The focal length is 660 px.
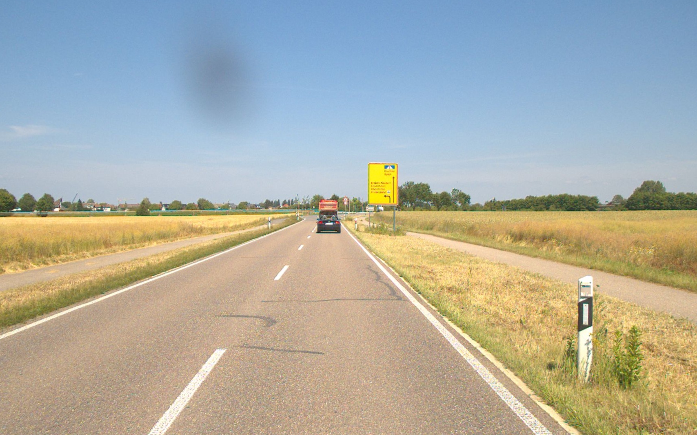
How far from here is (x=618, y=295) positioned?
1297 centimetres

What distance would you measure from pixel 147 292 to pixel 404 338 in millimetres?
6528

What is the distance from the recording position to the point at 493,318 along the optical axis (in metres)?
9.36

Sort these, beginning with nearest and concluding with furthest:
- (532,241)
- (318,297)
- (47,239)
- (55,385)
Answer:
(55,385), (318,297), (47,239), (532,241)

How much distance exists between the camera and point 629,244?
2319 centimetres

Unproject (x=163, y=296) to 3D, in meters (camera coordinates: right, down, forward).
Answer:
(-3.39, 1.40, 12.08)

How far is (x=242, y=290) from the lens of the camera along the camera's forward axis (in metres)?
13.1

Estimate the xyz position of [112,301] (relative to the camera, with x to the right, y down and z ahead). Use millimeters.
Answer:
(-4167, 1419, 11556)

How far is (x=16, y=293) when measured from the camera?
14.4 metres

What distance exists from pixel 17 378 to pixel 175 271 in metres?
11.7

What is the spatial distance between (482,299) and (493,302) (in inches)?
11.8

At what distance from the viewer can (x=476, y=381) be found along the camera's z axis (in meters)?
6.17

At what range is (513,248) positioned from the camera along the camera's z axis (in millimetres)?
31718

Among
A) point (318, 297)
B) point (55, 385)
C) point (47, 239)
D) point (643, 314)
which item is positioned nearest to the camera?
point (55, 385)

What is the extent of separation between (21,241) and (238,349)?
20649 mm

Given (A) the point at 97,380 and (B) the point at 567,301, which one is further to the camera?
(B) the point at 567,301

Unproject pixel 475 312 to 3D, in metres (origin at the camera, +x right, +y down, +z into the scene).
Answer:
(1.95, 1.38, 10.15)

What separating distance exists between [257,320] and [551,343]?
4096 millimetres

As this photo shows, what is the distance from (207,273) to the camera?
16.9 m

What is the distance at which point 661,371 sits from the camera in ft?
22.3

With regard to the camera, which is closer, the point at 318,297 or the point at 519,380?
the point at 519,380

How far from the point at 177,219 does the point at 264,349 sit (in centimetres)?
5055

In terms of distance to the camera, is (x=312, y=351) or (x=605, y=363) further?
(x=312, y=351)
